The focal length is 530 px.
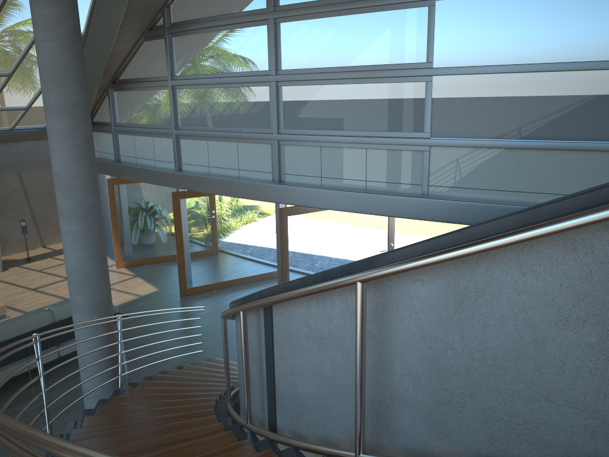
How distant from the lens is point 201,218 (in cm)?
971

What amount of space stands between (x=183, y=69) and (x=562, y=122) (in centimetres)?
626

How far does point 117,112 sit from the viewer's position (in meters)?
11.3

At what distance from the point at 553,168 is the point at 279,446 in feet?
16.2

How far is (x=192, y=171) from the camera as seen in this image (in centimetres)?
971

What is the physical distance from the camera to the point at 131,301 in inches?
380

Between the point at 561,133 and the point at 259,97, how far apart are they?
4407 mm

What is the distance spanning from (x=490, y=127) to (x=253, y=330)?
4646 mm

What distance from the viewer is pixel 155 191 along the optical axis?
11.5m

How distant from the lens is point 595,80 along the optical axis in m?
5.87

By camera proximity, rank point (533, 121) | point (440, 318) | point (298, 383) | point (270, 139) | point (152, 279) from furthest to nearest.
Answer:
point (152, 279)
point (270, 139)
point (533, 121)
point (298, 383)
point (440, 318)

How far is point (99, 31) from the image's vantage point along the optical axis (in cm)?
897

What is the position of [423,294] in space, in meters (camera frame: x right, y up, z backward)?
(0.40, -0.22, -1.80)

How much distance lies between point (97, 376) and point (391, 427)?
403cm

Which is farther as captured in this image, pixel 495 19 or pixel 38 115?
pixel 38 115

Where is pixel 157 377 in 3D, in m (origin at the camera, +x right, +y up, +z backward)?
(-1.60, -1.62, -5.75)

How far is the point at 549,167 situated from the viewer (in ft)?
20.6

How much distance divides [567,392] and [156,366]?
6.60 metres

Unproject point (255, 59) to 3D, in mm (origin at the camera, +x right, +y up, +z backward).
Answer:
(-764, 2634, -8210)

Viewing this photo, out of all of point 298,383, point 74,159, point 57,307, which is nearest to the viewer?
point 298,383

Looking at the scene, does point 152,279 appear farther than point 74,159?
Yes

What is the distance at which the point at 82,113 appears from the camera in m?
4.69
